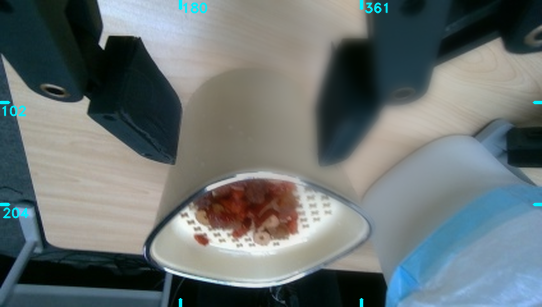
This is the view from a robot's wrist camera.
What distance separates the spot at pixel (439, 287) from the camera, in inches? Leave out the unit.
9.4
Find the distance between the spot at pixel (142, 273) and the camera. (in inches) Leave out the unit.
76.4
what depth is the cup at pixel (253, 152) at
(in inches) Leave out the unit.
6.2
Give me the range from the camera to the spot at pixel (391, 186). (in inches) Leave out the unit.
13.6
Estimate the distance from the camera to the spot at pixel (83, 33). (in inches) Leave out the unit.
2.6
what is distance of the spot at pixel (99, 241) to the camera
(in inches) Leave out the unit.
16.3
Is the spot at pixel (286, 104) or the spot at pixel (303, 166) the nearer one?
spot at pixel (303, 166)
